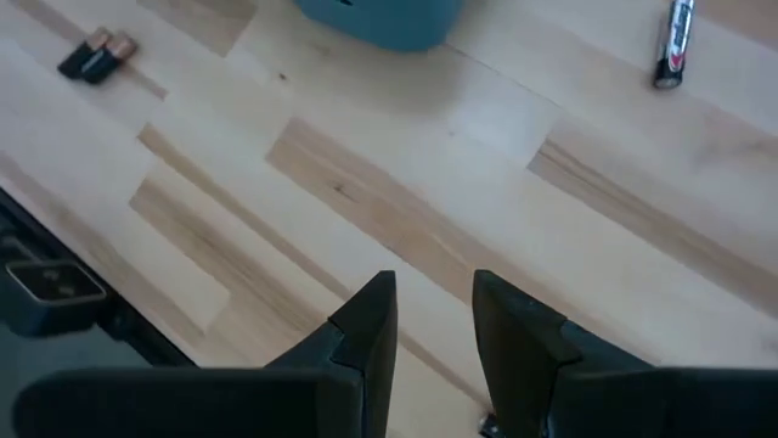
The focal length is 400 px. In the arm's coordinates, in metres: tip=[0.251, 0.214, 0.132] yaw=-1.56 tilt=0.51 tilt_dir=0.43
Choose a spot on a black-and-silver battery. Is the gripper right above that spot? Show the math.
Black-and-silver battery: at (676, 31)
Where the gripper would land: (460, 276)
Error right in the picture ~ 0.125 m
Error up in the picture ~ 0.141 m
Picture right, in the arm's axes = (cos(yaw), sin(yaw)) = (cos(-1.56), sin(-1.56)) = (0.011, -1.000)
Picture up, in the arm's axes = (-sin(yaw), cos(yaw)) = (1.000, 0.011)
Move = error right * picture right + error up * picture up = 0.125 * (0.011, -1.000) + 0.141 * (1.000, 0.011) = (0.142, -0.123) m
Goal = tip + move = (0.251, 0.214) + (0.142, -0.123) = (0.393, 0.091) m
Length of the move = sqrt(0.142**2 + (-0.123)**2) = 0.188 m
Lined up (within 0.02 m)? 0.188 >= 0.02, so no
